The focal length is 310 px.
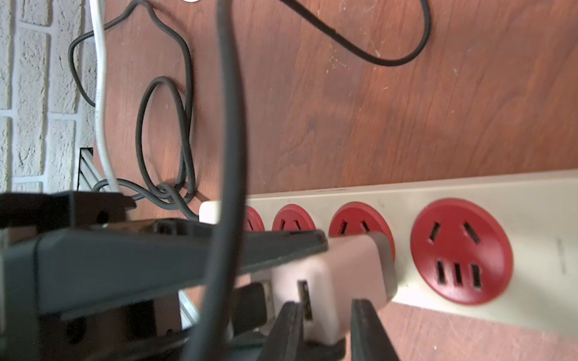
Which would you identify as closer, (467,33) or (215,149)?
(467,33)

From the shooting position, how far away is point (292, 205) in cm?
17.6

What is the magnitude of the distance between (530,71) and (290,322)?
0.395 feet

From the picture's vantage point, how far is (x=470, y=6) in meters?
0.118

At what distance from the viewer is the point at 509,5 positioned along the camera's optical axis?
107 mm

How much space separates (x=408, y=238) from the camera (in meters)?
0.126

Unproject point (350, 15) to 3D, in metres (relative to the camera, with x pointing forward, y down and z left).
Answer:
(0.165, -0.089, -0.035)

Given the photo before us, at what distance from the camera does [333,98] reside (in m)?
0.180

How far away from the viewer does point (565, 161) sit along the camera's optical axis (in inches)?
3.92

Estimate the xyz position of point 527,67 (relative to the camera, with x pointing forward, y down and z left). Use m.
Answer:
(0.105, -0.041, -0.093)

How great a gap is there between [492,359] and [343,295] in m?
0.076

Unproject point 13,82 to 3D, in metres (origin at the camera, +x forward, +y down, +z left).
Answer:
(0.574, -0.159, 0.459)

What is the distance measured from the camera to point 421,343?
0.151 metres

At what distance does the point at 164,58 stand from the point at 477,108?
13.32 inches

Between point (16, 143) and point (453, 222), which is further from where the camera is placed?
point (16, 143)

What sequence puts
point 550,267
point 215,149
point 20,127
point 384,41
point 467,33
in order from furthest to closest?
point 20,127
point 215,149
point 384,41
point 467,33
point 550,267

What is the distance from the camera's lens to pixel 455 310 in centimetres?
11.6

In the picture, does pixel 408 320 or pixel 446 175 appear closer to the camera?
pixel 446 175

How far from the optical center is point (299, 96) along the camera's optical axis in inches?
7.97

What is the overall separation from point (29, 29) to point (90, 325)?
63.3 centimetres

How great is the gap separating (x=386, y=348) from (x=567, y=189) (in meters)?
0.076

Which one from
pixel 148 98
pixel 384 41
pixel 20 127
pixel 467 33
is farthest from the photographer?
pixel 20 127

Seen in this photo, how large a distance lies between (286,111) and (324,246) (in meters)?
0.120
